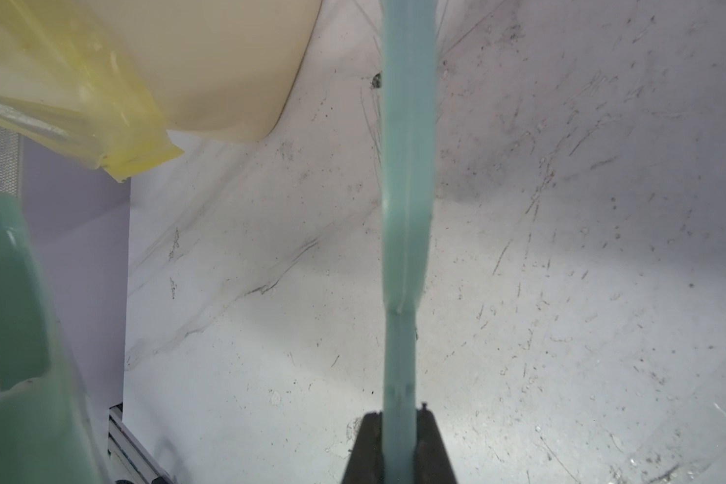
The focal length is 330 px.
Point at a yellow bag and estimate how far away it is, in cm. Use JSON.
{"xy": [30, 68], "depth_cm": 17.9}
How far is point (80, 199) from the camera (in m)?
0.53
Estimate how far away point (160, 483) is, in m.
0.45
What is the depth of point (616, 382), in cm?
16.1
